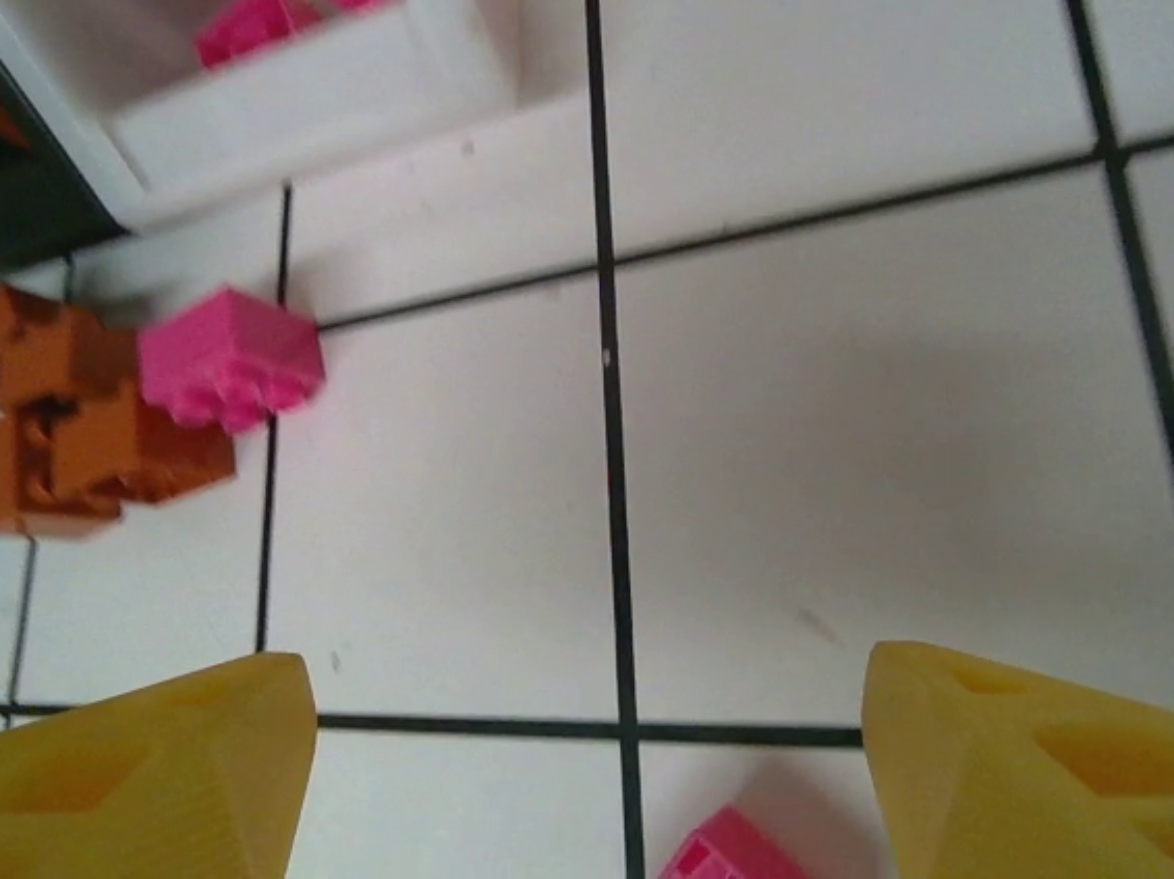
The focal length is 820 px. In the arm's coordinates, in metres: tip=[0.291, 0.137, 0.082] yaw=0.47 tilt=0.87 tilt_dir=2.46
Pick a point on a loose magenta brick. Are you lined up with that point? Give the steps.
Loose magenta brick: pixel (733, 851)
Where the gripper would land if it went straight down: (748, 673)
Offset right in the image: about -0.001 m
Offset up in the image: about -0.028 m
Image right, in the arm's axes = (cos(yaw), sin(yaw)) = (cos(0.47), sin(0.47)) = (0.892, 0.453)
Image up, in the arm's axes = (-sin(yaw), cos(yaw)) = (-0.453, 0.892)
Move = offset right * image right + offset up * image up = -0.001 * (0.892, 0.453) + (-0.028) * (-0.453, 0.892) = (0.012, -0.025) m
Target = tip + move = (0.291, 0.137) + (0.012, -0.025) = (0.303, 0.112) m
Distance to move = sqrt(0.012^2 + (-0.025)^2) = 0.028 m
Lined up (within 0.02 m)? 0.028 >= 0.02, so no
